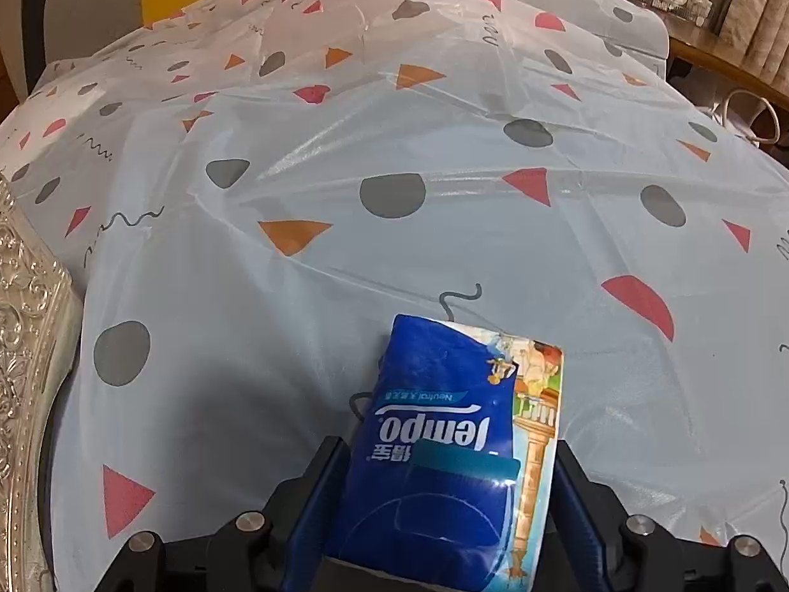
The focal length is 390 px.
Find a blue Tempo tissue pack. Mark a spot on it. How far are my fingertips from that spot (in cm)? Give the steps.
Where the fingertips would meet: pixel (447, 449), depth ≈ 12.9 cm
Blue Tempo tissue pack: pixel (444, 502), depth ≈ 8.5 cm
Forward = object depth − fingertip depth = 8.5 − 12.9 = -4.4 cm
Right of the fingertips ≈ -0.1 cm
Down from the fingertips ≈ 0.0 cm
Distance = √(forward² + right² + down²) = √((-4.4)² + (-0.1)² + 0.0²) = 4.4 cm
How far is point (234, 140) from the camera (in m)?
0.193
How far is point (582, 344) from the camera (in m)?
0.144
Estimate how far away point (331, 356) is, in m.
0.134
